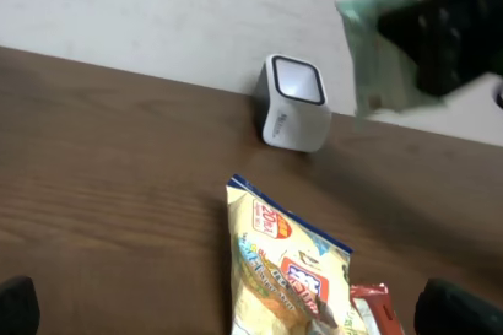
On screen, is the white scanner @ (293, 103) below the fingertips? No.
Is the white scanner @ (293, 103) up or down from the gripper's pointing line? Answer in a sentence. To aim directly at the white scanner @ (293, 103), the end effector must shift, in its own frame, down.
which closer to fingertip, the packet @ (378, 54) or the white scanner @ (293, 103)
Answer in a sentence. Checking the packet @ (378, 54) against the white scanner @ (293, 103), the one nearer my gripper is the packet.
